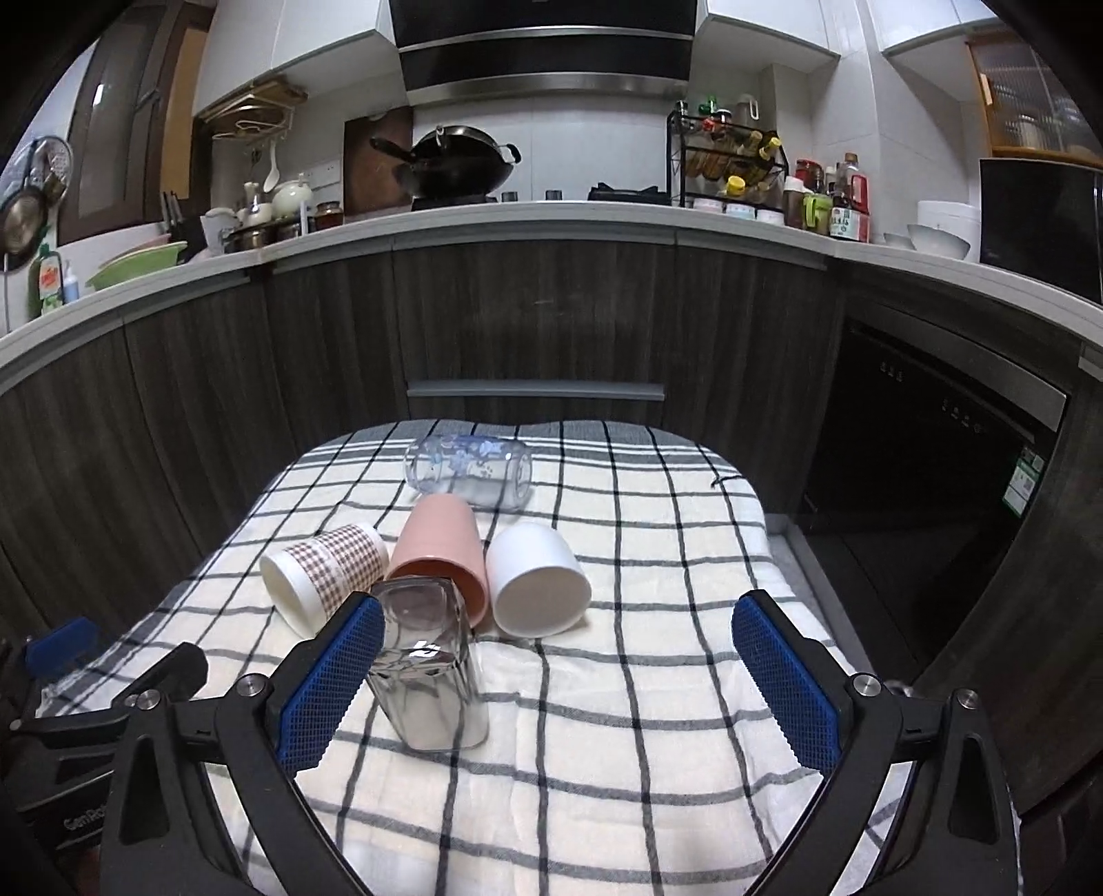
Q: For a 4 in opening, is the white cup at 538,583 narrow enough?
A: Yes
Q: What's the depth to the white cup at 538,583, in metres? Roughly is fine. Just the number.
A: 0.27
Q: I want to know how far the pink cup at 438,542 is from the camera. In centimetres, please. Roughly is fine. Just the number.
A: 27
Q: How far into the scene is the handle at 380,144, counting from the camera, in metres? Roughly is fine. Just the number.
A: 0.64
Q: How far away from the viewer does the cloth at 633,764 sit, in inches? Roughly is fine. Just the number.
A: 8
